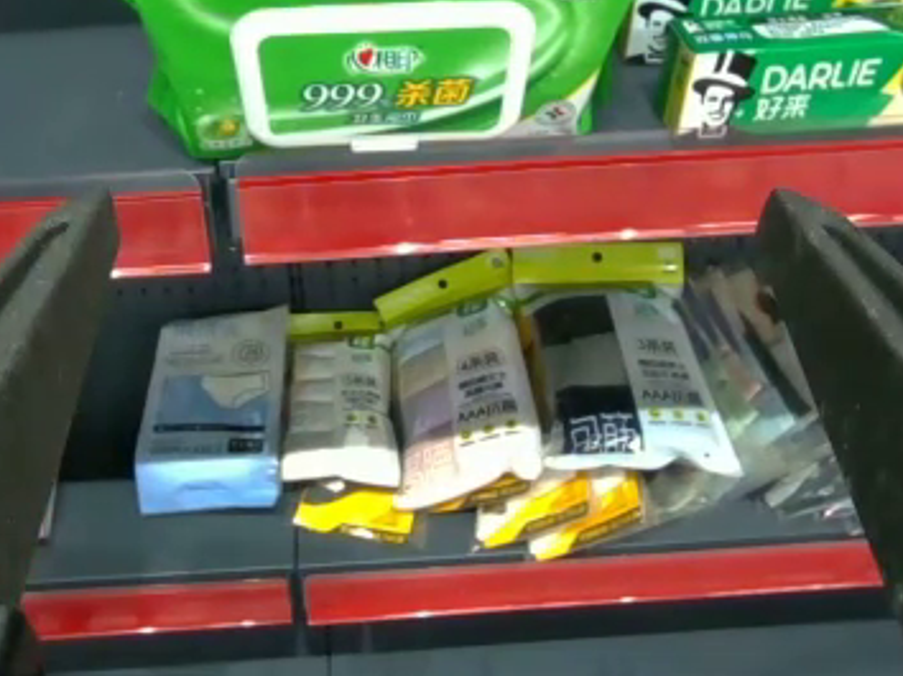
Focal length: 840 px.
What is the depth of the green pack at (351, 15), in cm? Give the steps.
Real span ~ 18.5 cm
Endpoints: (145, 27), (629, 0)
Span in the image = sqrt((629 - 145)**2 + (27 - 0)**2) = 485 px
Depth = focal length * real span / span in the image = 840 * 18.5 / 485 = 32.0 cm
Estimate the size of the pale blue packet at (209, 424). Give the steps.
Real span ~ 18.1 cm
Endpoints: (206, 509), (215, 318)
Span in the image = sqrt((215 - 206)**2 + (509 - 318)**2) = 191 px
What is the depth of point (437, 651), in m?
0.96
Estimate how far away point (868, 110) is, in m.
0.37
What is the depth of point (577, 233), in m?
0.38
